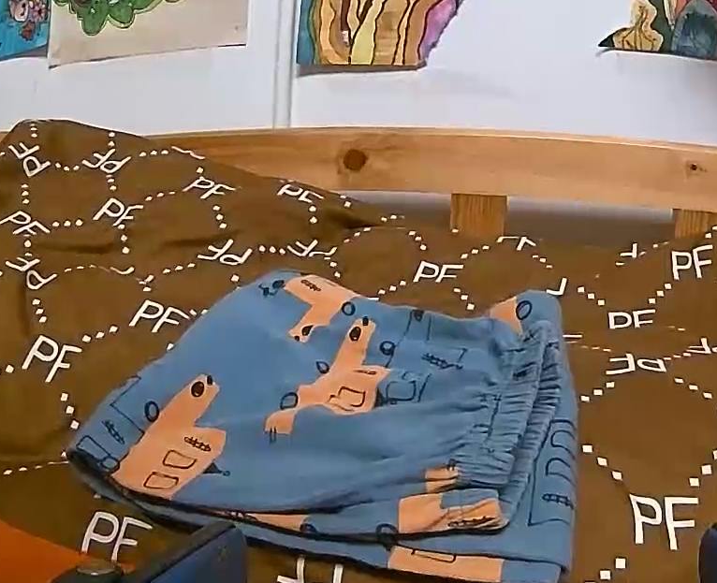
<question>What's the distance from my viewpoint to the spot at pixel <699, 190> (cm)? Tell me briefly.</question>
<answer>51.5 centimetres from the camera.</answer>
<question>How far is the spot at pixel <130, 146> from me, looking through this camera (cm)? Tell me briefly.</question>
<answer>Roughly 56.7 centimetres from the viewpoint.</answer>
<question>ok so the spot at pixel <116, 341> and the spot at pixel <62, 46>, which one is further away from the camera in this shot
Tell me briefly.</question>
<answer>The more distant is the spot at pixel <62, 46>.</answer>
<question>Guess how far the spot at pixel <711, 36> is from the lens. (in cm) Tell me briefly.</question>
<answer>Close to 55.0 centimetres.</answer>
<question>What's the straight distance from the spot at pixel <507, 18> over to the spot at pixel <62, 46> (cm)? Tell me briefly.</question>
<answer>Around 49.2 centimetres.</answer>
